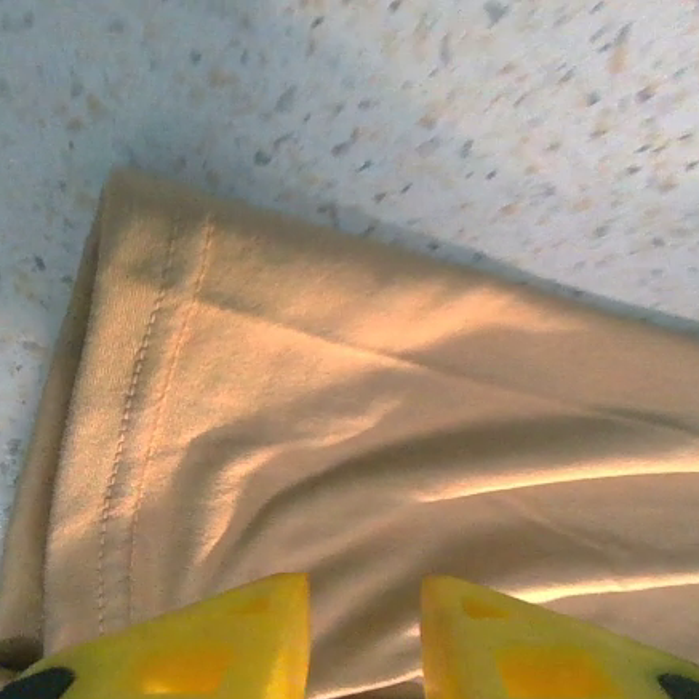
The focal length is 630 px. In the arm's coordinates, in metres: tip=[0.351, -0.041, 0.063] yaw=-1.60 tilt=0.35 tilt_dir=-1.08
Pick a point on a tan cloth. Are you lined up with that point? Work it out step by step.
Tan cloth: at (279, 395)
Where the gripper would land: (296, 470)
Error right in the picture ~ -0.003 m
Error up in the picture ~ 0.018 m
Picture right, in the arm's axes = (cos(yaw), sin(yaw)) = (cos(-1.60), sin(-1.60)) = (-0.029, -1.000)
Picture up, in the arm's axes = (-sin(yaw), cos(yaw)) = (1.000, -0.029)
Move = error right * picture right + error up * picture up = -0.003 * (-0.029, -1.000) + 0.018 * (1.000, -0.029) = (0.018, 0.002) m
New position = tip + move = (0.351, -0.041) + (0.018, 0.002) = (0.369, -0.039) m
Length of the move = sqrt(0.018**2 + 0.002**2) = 0.018 m
Lined up (within 0.02 m)? 0.018 < 0.02, so yes
